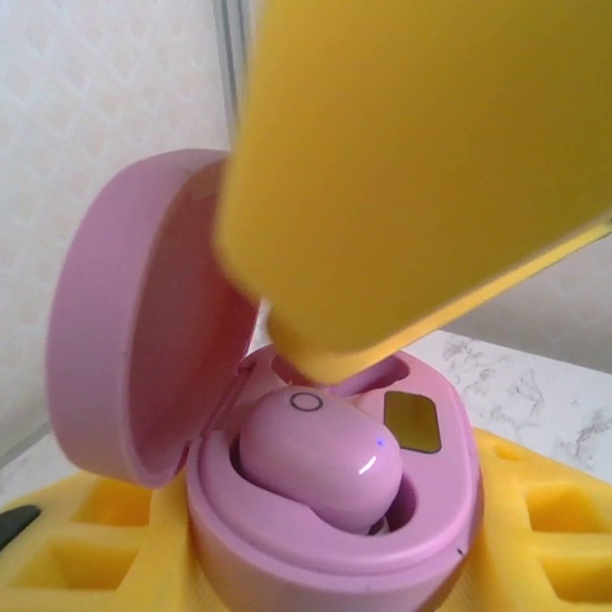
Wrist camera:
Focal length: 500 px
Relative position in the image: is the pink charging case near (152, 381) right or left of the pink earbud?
Left
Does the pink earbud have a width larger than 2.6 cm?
No
